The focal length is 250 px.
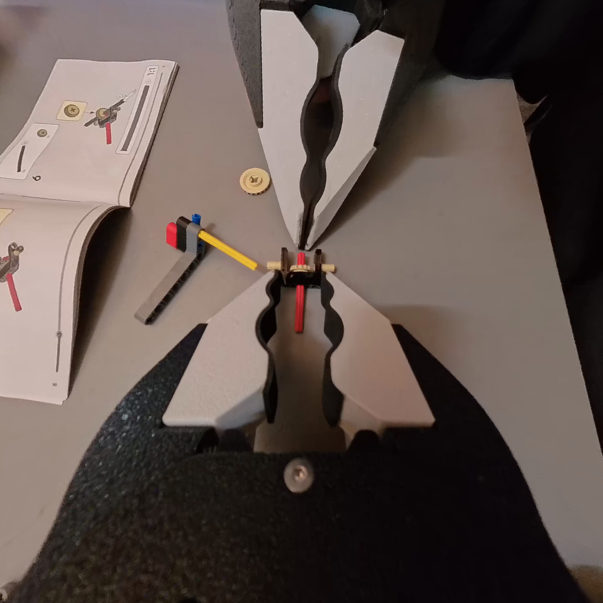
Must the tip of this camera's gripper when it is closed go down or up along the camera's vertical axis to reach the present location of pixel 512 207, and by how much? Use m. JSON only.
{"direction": "up", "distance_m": 0.047}

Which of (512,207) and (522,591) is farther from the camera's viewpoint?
(512,207)

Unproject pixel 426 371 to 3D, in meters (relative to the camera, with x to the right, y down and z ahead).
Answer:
(0.038, 0.021, 0.077)

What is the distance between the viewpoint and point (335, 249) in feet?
0.53

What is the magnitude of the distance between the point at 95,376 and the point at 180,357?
0.346 ft

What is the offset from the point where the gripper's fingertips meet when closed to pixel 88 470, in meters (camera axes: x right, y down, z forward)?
(-0.045, 0.050, -0.099)

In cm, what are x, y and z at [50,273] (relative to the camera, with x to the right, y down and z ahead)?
(-14.0, -1.6, 14.1)

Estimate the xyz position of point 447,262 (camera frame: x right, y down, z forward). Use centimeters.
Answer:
(9.1, -2.4, 15.7)

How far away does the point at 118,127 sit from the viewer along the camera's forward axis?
0.633 feet

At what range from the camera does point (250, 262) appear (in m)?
0.14

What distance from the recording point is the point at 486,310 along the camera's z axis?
0.15 metres

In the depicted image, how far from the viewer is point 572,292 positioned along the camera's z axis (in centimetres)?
15.3

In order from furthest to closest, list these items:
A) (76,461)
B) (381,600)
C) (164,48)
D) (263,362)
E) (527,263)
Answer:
1. (164,48)
2. (527,263)
3. (76,461)
4. (263,362)
5. (381,600)

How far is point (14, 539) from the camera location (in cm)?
12.5

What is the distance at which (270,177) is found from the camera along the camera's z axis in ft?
0.59

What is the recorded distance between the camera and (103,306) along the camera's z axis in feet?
0.51

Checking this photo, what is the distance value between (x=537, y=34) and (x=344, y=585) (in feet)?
1.00

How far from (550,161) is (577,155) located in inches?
0.53

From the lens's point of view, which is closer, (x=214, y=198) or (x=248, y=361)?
(x=248, y=361)

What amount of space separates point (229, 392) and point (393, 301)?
0.371 ft

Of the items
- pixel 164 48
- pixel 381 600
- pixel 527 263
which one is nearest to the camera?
pixel 381 600

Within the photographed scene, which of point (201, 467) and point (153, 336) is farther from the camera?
point (153, 336)

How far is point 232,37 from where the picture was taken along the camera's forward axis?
107 millimetres

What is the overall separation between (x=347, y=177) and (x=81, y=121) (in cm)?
21.7

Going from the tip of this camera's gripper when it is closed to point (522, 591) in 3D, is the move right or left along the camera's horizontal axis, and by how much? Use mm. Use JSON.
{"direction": "right", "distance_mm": 33}

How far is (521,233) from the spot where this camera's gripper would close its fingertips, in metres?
0.14

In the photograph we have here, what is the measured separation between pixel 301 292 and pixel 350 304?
0.05 metres
